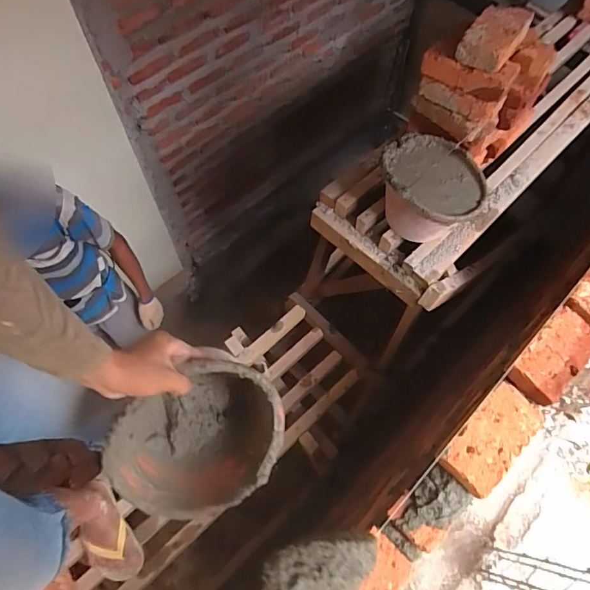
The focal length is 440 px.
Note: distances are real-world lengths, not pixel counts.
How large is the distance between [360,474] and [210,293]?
1327 mm

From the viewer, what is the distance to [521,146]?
1.254 m

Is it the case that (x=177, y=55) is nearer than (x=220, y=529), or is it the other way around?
(x=177, y=55)

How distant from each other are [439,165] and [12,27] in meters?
1.381

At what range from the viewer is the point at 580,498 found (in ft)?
6.568

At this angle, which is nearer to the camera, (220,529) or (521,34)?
(521,34)

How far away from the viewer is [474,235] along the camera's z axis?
3.647 feet

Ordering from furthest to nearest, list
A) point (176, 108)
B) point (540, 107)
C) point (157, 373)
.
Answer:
1. point (176, 108)
2. point (540, 107)
3. point (157, 373)

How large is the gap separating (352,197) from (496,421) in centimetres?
65.3

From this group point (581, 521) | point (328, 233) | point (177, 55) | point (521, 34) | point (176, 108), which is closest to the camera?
point (521, 34)

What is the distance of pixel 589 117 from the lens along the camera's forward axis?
1311 mm

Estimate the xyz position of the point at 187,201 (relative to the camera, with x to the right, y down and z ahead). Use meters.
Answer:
(-0.502, -0.437, 2.093)

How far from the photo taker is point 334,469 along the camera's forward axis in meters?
1.979

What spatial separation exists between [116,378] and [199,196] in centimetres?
175.0

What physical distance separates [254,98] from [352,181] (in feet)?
3.427

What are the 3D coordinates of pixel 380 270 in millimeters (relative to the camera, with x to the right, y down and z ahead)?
(223, -62, 1122)

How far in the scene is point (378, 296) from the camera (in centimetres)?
239.5

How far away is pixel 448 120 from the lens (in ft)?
3.448

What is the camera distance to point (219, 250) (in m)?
2.567

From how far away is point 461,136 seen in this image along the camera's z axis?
104.2 centimetres

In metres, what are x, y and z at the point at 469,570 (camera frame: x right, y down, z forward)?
(0.786, 1.240, 1.888)

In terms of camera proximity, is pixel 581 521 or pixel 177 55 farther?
pixel 581 521

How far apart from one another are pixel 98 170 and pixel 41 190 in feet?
2.176
